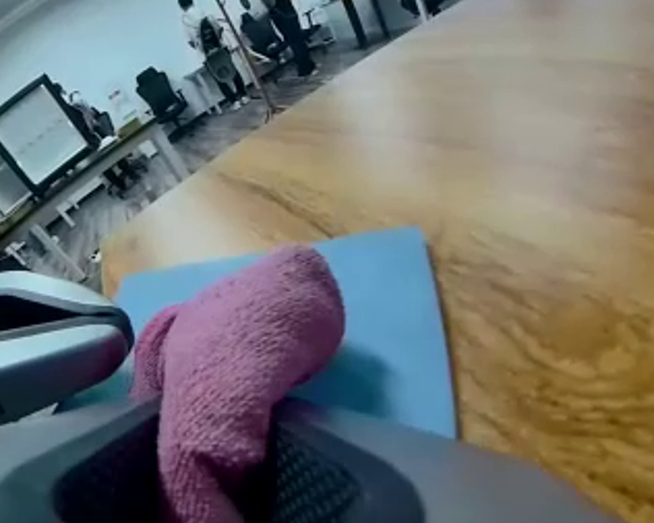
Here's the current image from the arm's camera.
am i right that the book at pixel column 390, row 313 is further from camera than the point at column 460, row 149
no
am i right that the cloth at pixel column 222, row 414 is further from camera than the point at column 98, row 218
no
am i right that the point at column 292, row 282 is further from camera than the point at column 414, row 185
no
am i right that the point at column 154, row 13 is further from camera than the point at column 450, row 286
yes
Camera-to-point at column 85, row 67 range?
approx. 2979 mm
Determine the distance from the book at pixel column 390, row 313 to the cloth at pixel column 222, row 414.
approx. 87 mm
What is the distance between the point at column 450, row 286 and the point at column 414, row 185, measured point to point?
approx. 86 mm
